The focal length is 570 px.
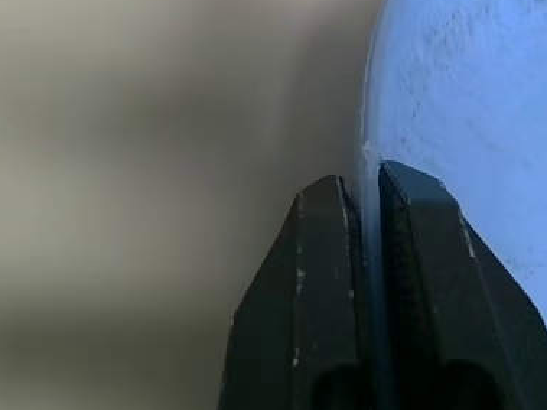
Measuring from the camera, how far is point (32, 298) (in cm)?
10.6

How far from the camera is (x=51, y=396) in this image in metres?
0.101

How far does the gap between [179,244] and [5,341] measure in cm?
3.4

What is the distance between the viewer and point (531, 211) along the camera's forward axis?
11.9 cm

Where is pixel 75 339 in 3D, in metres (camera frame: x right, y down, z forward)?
(-0.035, 0.023, 0.104)

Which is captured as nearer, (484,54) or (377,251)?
(377,251)

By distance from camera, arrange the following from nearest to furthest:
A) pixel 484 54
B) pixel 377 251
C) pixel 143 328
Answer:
pixel 377 251
pixel 143 328
pixel 484 54

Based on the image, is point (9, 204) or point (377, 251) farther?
point (9, 204)

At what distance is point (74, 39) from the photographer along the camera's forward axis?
126 millimetres

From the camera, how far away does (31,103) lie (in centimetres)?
11.9

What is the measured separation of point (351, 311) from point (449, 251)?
0.049 ft

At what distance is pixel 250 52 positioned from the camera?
0.133m

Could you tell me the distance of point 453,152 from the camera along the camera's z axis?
0.120 m

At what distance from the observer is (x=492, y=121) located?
126 millimetres

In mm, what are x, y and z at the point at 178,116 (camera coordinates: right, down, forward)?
(-21, -20, 124)

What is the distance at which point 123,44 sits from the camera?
0.128 metres

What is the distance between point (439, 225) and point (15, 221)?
7.9cm

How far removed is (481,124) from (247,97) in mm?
53

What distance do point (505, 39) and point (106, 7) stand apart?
96 mm

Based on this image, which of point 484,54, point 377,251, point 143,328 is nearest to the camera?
point 377,251

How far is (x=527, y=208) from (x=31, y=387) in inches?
3.97

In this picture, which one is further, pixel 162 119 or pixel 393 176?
pixel 162 119

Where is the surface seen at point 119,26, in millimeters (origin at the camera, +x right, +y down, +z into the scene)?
(-35, -41, 129)
